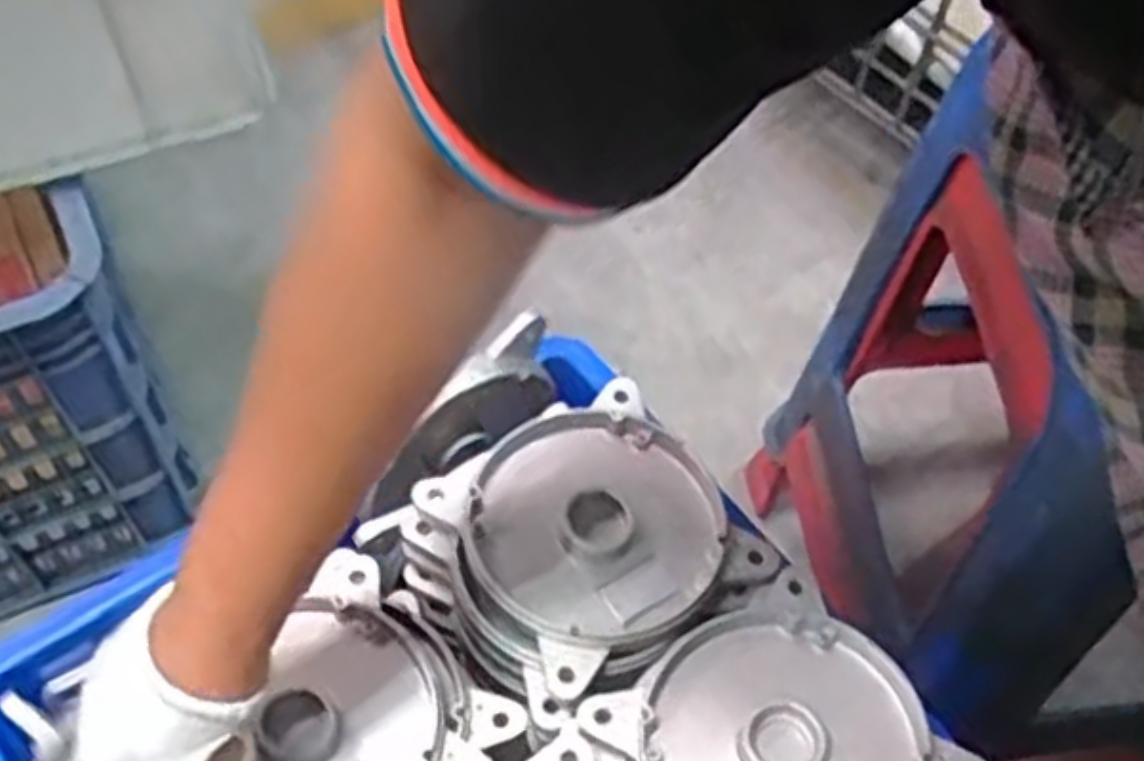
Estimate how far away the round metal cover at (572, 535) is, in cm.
67.3
